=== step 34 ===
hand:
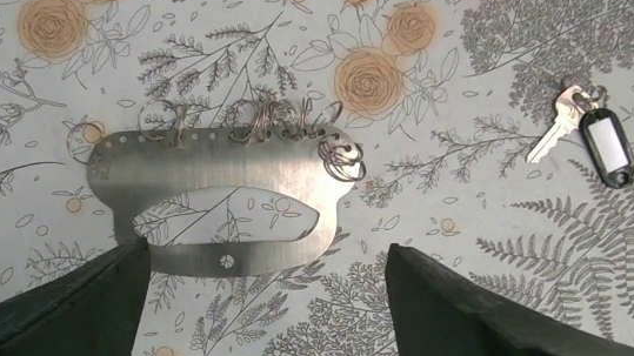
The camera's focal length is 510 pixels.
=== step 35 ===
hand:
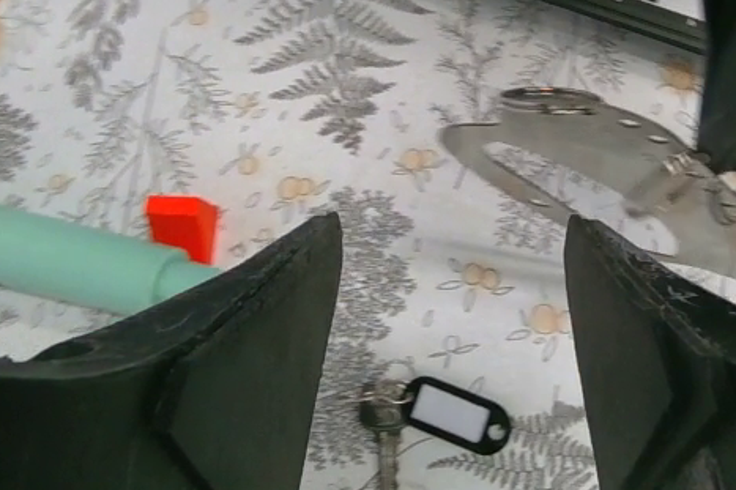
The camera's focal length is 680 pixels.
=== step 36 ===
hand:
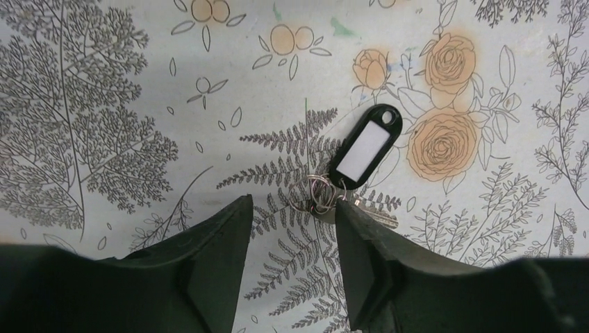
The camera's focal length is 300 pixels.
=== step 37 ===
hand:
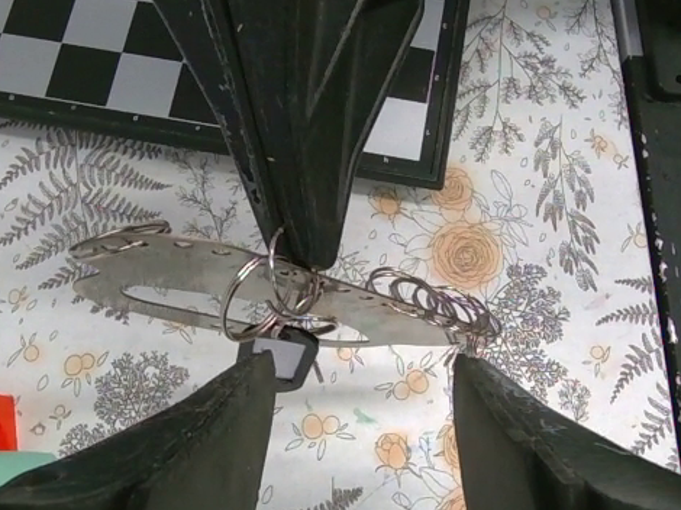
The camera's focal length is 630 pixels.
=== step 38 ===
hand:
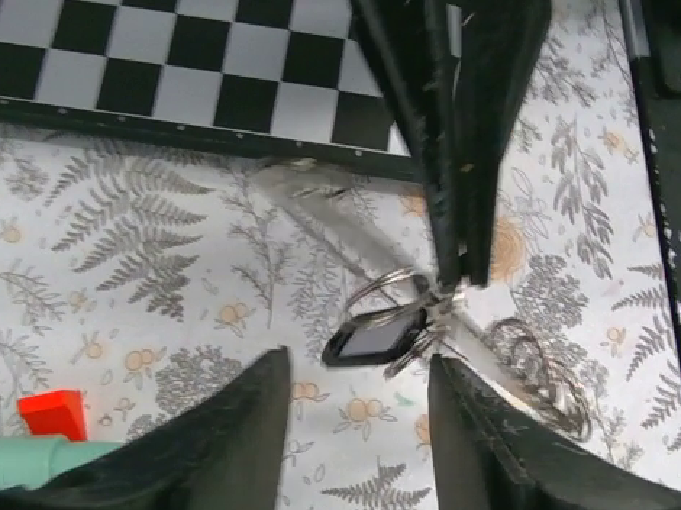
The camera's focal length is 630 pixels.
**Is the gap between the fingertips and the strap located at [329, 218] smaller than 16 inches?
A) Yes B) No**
A

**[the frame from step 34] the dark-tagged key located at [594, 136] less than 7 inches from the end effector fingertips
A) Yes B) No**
B

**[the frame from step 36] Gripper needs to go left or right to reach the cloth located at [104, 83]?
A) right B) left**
B

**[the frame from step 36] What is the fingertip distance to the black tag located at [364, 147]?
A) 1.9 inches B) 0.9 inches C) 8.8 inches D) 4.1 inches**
A

